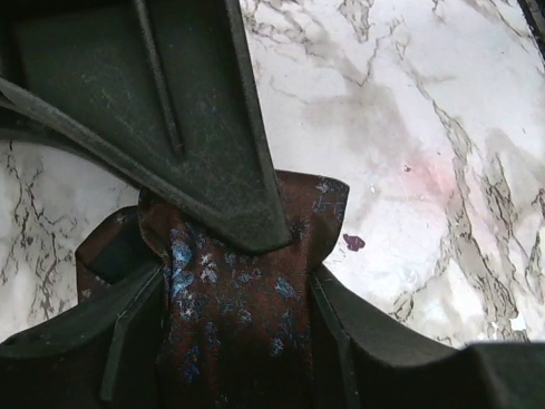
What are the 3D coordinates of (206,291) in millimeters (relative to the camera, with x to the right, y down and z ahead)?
(-16, 21, 102)

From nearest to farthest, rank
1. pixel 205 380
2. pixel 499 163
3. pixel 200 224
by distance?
pixel 205 380 → pixel 200 224 → pixel 499 163

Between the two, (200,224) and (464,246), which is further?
(464,246)

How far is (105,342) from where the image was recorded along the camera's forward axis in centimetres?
7.1

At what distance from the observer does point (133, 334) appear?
0.250 feet

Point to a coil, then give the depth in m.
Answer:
(231, 338), 0.109 m

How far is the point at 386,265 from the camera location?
18.6 centimetres

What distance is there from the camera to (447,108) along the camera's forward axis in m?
0.23

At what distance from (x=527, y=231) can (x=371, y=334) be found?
16.2 cm

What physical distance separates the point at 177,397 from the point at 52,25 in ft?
0.32

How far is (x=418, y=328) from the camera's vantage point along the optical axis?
0.18 metres

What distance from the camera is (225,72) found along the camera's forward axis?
11.8 centimetres

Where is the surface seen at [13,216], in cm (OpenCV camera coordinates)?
(-10.1, 0.5, 16.5)

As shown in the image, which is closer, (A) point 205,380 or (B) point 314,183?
(A) point 205,380

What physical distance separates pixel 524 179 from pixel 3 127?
231 mm

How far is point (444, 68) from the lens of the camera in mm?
246

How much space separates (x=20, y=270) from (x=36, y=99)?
82 millimetres

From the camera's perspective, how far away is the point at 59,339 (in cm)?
7.2
